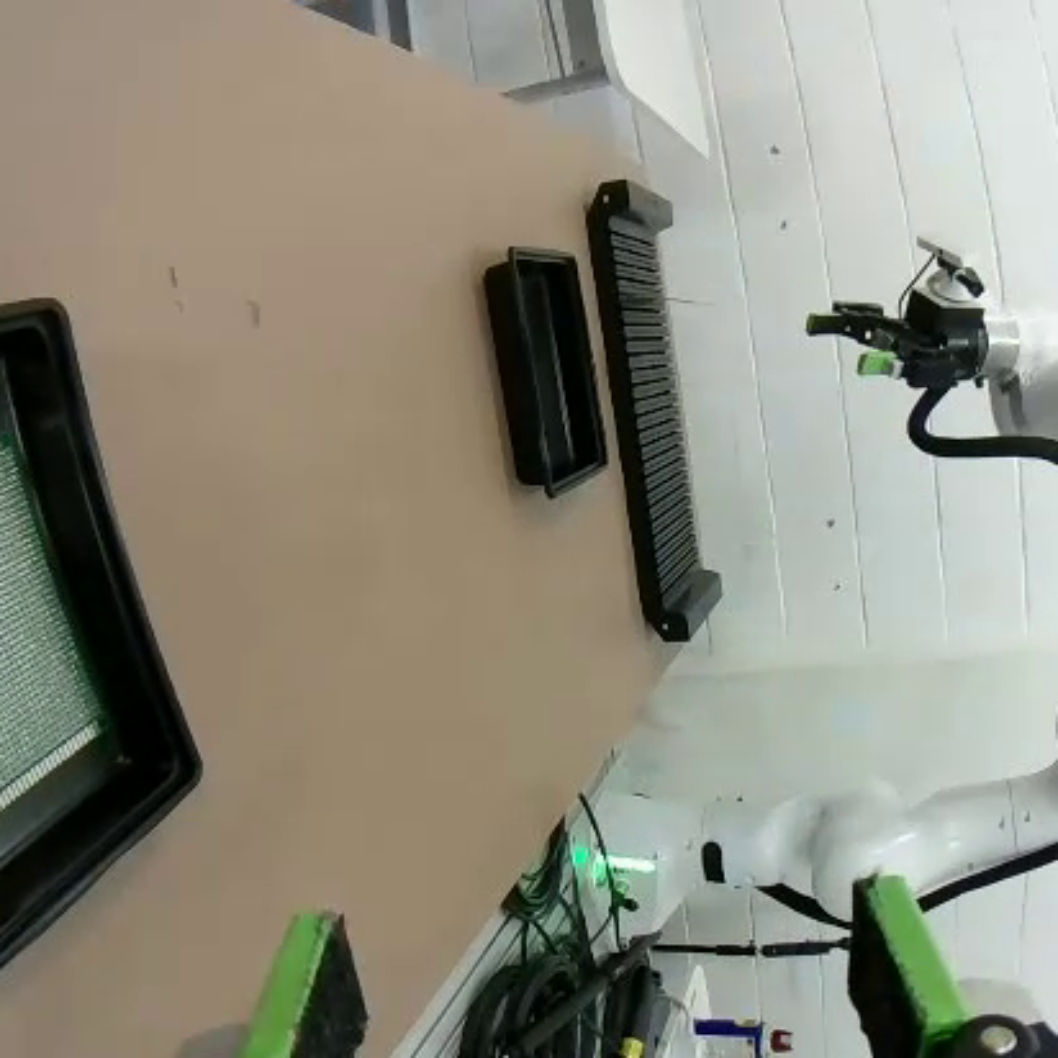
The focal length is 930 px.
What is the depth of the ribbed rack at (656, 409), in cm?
97.0
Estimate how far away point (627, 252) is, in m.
0.900
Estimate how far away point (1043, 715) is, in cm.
198.2
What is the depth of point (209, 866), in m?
0.362
